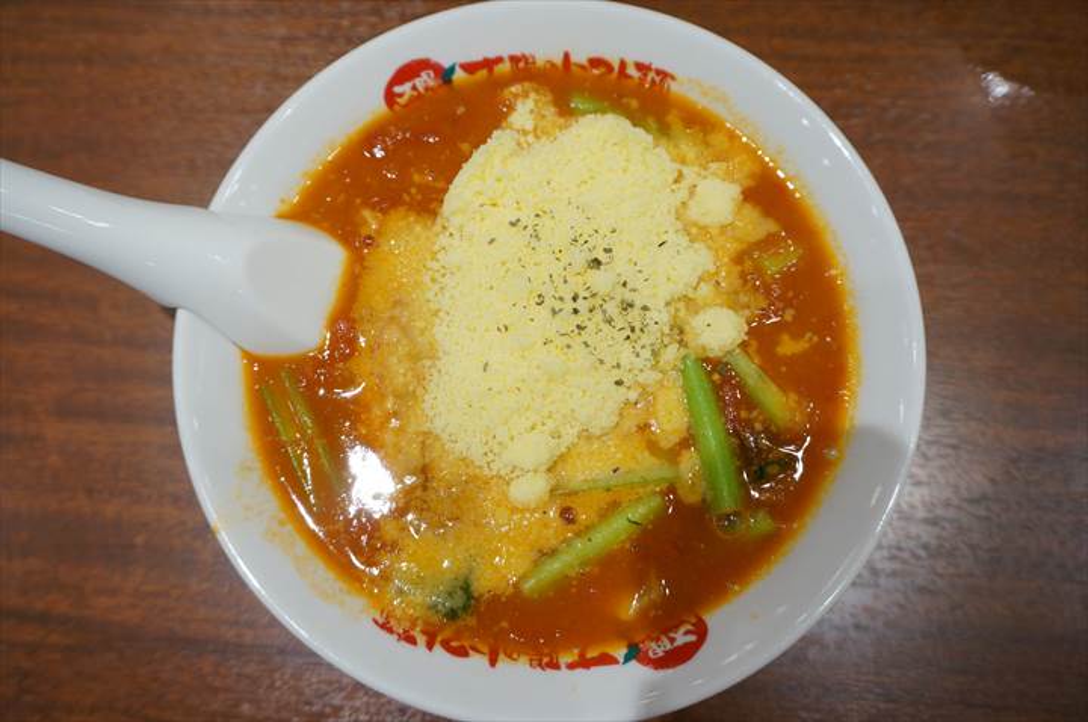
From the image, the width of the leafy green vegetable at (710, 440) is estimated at 0.4 inches.
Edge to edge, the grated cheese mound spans 2.8 inches.
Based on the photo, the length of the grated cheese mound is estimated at 4.1 inches.
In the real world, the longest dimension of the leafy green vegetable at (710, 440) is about 1.8 inches.
